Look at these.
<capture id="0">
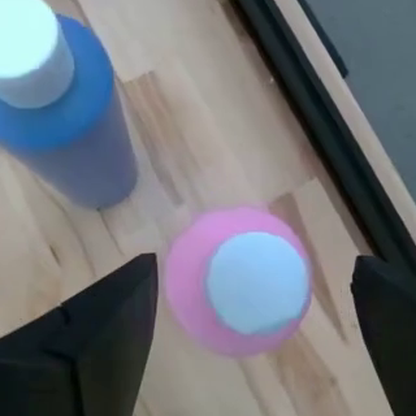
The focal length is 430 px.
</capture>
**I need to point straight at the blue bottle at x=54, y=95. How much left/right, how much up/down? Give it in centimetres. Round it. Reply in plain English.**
The in-plane displacement between the gripper axis and the blue bottle at x=54, y=95 amounts to 6 cm to the left and 4 cm up.

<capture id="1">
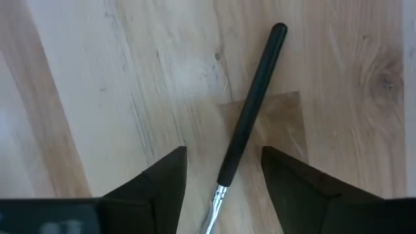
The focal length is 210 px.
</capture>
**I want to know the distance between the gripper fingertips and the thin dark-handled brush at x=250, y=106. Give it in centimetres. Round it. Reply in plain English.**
Measured at the fingertips, my distance to the thin dark-handled brush at x=250, y=106 is 3 cm.

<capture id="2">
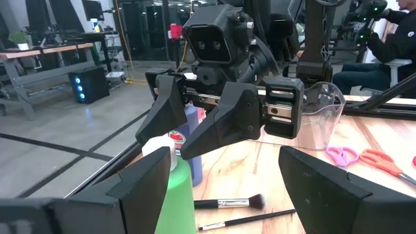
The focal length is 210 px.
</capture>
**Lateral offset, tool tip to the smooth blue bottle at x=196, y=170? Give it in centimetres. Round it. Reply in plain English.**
The horizontal offset in the image from the tool tip to the smooth blue bottle at x=196, y=170 is 3 cm to the left.

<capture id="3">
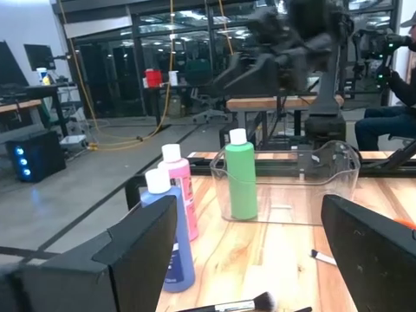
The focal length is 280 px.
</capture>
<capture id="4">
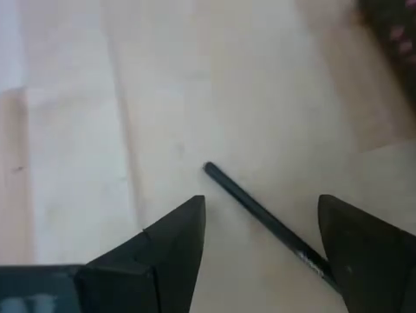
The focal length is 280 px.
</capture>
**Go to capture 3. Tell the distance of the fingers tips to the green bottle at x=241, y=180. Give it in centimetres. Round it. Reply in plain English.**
From the fingertips, the distance to the green bottle at x=241, y=180 comes to 38 cm.

